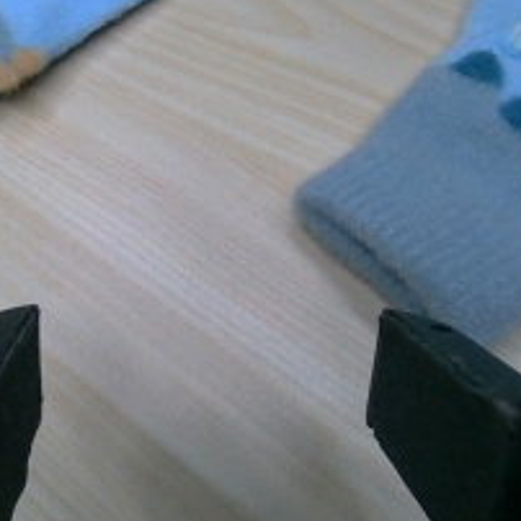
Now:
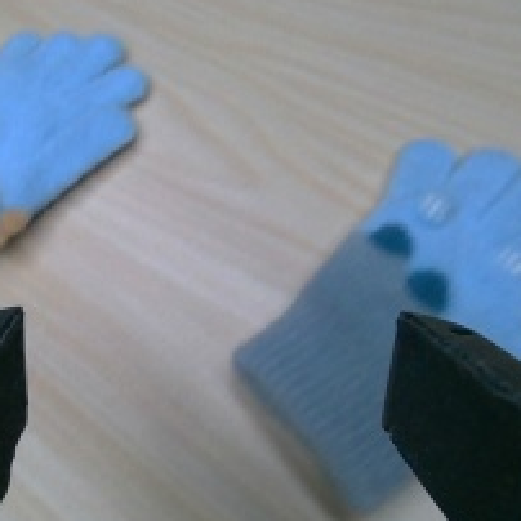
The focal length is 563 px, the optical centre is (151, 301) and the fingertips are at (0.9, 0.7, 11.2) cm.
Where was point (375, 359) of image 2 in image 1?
[469, 190]
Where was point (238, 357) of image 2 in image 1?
[305, 191]
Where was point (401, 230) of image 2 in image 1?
[490, 57]
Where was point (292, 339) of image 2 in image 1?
[372, 166]
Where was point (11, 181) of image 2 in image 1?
[24, 20]
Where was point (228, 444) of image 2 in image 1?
[291, 296]
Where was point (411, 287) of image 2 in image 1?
[506, 116]
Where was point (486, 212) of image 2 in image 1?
out of view
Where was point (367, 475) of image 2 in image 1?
[476, 308]
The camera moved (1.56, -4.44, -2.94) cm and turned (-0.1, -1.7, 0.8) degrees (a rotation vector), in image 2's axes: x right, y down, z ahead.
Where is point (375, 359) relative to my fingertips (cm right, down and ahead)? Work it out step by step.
In image 1: (469, 190)
Lens distortion: small
Without the rotation = (469, 190) rotated by (0.1, 1.7, -0.8) degrees = (490, 182)
Parallax in y = 182 - 359 = -177 px
Pixels from centre = 182 - 301 = -119 px
Depth = (focal length · move down - pixels from centre · move ahead) / parallax = (563 · (-4.44) - (-119) · (-2.94)) / (-177) = (-2499.72 - 349.86) / (-177) = -2849.58 / (-177) = 16.1 cm
Right of the camera = (x - centre x) · depth / focal length = (375 - 151) · 16.1 / 563 = 6.4 cm
Down from the camera = (y - centre y) · depth / focal length = (359 - 301) · 16.1 / 563 = 1.7 cm
Offset = (right, down, depth) - fingertips = (6.4, 1.7, 16.1) - (0.9, 0.7, 11.2) = (5.5, 1.0, 4.9) cm
Between the fingers? no
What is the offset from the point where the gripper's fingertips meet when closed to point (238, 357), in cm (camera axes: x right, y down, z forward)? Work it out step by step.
In image 1: (305, 191)
Lens distortion: small
Without the rotation = (305, 191) rotated by (0.1, 1.7, -0.8) degrees = (322, 187)
Parallax in y = 187 - 357 = -170 px
Pixels from centre = 187 - 301 = -114 px
Depth = (focal length · move down - pixels from centre · move ahead) / parallax = (563 · (-4.44) - (-114) · (-2.94)) / (-170) = (-2499.72 - 335.16) / (-170) = -2834.88 / (-170) = 16.7 cm
Right of the camera = (x - centre x) · depth / focal length = (238 - 151) · 16.7 / 563 = 2.6 cm
Down from the camera = (y - centre y) · depth / focal length = (357 - 301) · 16.7 / 563 = 1.7 cm
Offset = (right, down, depth) - fingertips = (2.6, 1.7, 16.7) - (0.9, 0.7, 11.2) = (1.7, 1.0, 5.5) cm
Between the fingers? no
